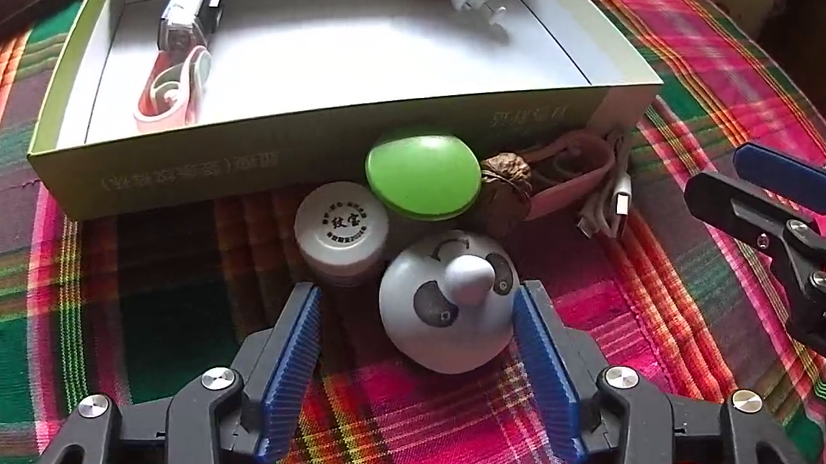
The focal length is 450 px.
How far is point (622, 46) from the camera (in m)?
0.19
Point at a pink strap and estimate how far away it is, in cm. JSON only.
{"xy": [569, 168], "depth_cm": 15.9}
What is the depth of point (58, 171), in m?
0.10
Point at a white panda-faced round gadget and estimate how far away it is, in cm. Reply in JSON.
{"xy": [450, 309], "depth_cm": 11.0}
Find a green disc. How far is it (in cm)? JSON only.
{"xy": [422, 176], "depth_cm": 12.2}
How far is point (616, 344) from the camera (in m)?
0.13
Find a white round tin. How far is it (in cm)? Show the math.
Pixel: (342, 230)
Opposite edges: (307, 196), (378, 267)
Size in the image = √((378 - 307)² + (267 - 196)²) = 100 px
Actual size ≈ 2.9 cm
Depth = focal length · actual size / size in the image = 450 · 2.9 / 100 = 13.1 cm
